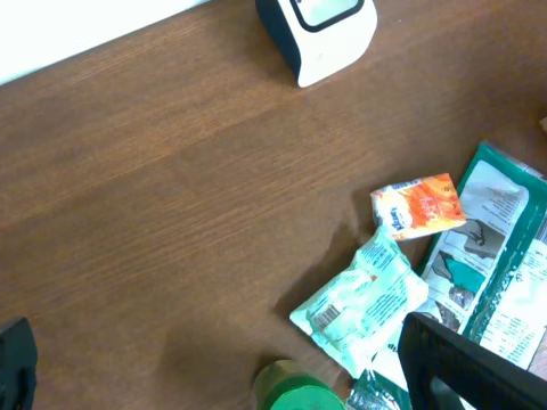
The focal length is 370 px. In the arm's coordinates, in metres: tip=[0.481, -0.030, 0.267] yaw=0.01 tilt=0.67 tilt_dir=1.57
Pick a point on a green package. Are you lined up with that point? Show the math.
Green package: at (498, 263)
Going straight down, the gripper lands at: (216, 300)
Offset right in the picture ~ 0.279 m
Offset up in the picture ~ 0.036 m
Picture right, in the arm's axes = (cos(yaw), sin(yaw)) = (cos(0.01), sin(0.01)) = (1.000, 0.010)
Picture up, in the arm's axes = (-sin(yaw), cos(yaw)) = (-0.010, 1.000)
Move = offset right * picture right + offset up * picture up = 0.279 * (1.000, 0.010) + 0.036 * (-0.010, 1.000) = (0.279, 0.039) m
Goal = tip + move = (0.481, -0.030) + (0.279, 0.039) = (0.760, 0.009) m
Length of the move = sqrt(0.279**2 + 0.039**2) = 0.282 m
Lined up (within 0.02 m)? 0.282 >= 0.02, so no
